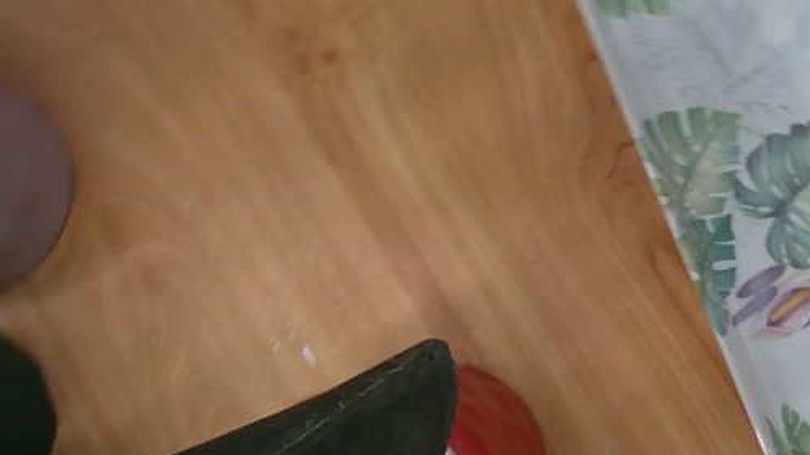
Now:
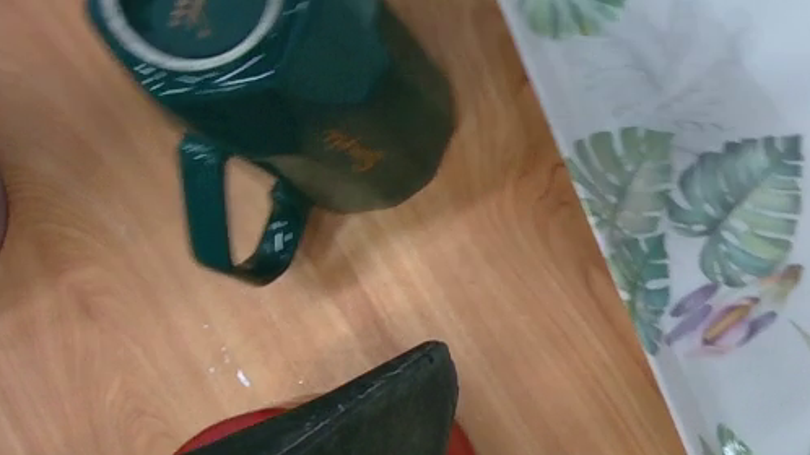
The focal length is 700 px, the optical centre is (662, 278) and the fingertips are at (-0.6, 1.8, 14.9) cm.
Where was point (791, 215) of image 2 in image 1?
out of view
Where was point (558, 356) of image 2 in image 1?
[623, 335]
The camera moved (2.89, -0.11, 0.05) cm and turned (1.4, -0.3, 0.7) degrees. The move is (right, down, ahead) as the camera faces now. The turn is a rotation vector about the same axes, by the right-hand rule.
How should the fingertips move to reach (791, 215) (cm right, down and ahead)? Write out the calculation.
In image 1: out of view, so can't triangulate
Depth by eye: about 29.2 cm
Right of the camera = (x - centre x) * depth / focal length = (791 - 662) * 29.2 / 700 = 5.4 cm
Down from the camera = (y - centre y) * depth / focal length = (215 - 278) * 29.2 / 700 = -2.6 cm
Offset = (right, down, depth) - fingertips = (5.4, -2.6, 29.2) - (-0.6, 1.8, 14.9) = (6.0, -4.4, 14.3) cm
Would the fingertips close on that exact spot? no
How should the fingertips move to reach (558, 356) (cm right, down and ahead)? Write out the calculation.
In image 1: (623, 335)
Lens distortion: small
Corrected for the turn = (623, 335) rotated by (-1.4, 0.3, -0.7) degrees = (627, 353)
Shift in x = 627 - 558 = 69 px
Pixels from centre = 627 - 662 = -35 px
Depth = (focal length * move right - pixels from centre * move ahead) / shift = (700 * 2.89 - (-35) * 0.05) / 69 = (2023 - (-1.75)) / 69 = 2024.75 / 69 = 29.3 cm
Right of the camera = (x - centre x) * depth / focal length = (558 - 662) * 29.3 / 700 = -4.4 cm
Down from the camera = (y - centre y) * depth / focal length = (356 - 278) * 29.3 / 700 = 3.3 cm
Offset = (right, down, depth) - fingertips = (-4.4, 3.3, 29.3) - (-0.6, 1.8, 14.9) = (-3.8, 1.5, 14.4) cm
Would the fingertips close on that exact spot? no
